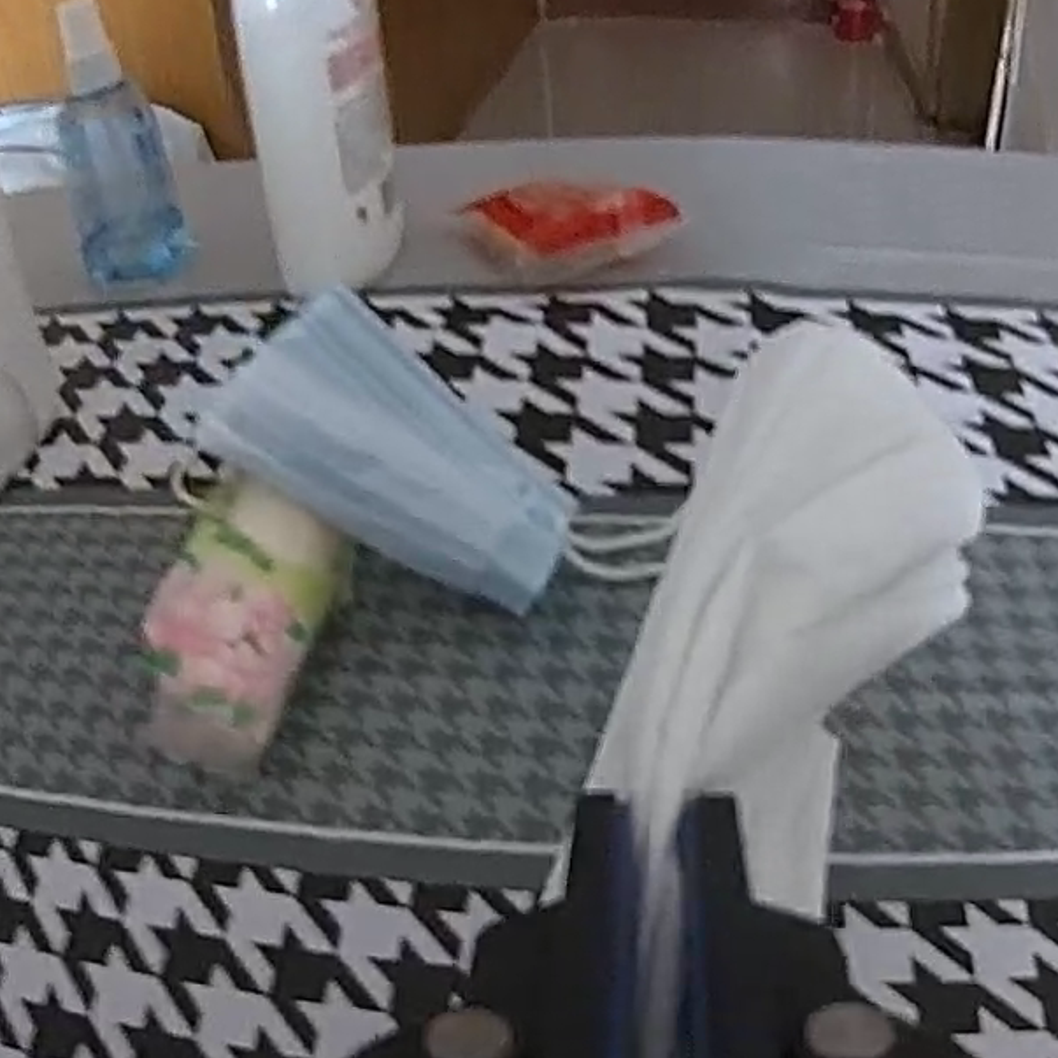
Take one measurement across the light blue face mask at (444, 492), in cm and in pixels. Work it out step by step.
True size ≈ 8.6 cm
Edges: (255, 354), (553, 573)
Apparent size = sqrt((553 - 255)^2 + (573 - 354)^2) = 370 px
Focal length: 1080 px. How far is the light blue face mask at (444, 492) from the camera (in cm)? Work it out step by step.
Depth = focal length * true size / apparent size = 1080 * 8.6 / 370 = 25.1 cm
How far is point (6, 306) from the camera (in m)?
0.296
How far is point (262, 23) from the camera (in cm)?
31.4
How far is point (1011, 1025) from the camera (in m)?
0.178
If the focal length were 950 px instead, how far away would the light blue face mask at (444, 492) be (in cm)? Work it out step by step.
Depth = focal length * true size / apparent size = 950 * 8.6 / 370 = 22.1 cm
